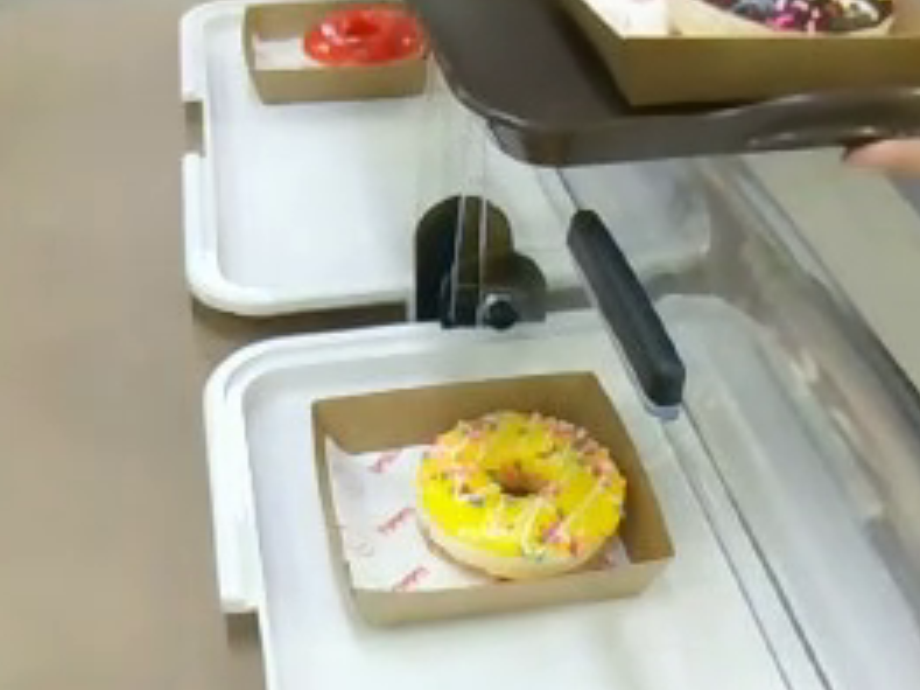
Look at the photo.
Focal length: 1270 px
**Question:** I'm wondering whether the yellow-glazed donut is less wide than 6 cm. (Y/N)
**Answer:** N

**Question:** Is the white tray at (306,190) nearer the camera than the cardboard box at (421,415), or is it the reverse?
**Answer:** the cardboard box

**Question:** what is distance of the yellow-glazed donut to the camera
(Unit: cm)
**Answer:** 56.7 cm

